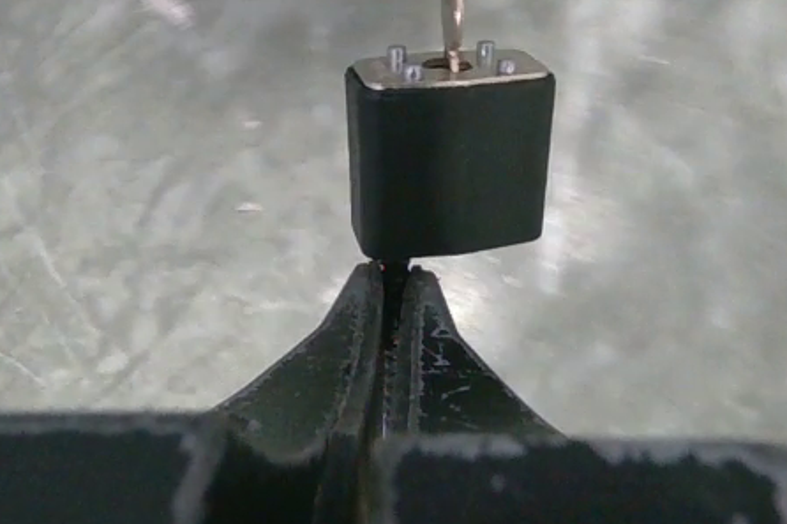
Give me the width of the black block at x=449, y=133, please.
About 3.4 centimeters
